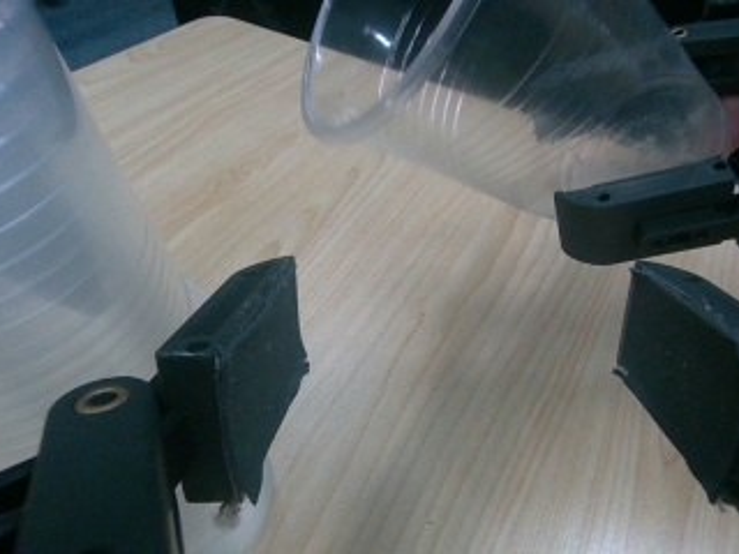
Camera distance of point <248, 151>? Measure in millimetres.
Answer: 351 millimetres
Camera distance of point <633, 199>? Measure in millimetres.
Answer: 112 millimetres
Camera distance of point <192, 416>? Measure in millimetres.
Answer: 72 millimetres
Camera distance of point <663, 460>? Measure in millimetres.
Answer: 205 millimetres
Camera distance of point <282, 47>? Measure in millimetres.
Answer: 459 millimetres
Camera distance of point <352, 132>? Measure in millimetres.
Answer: 102 millimetres
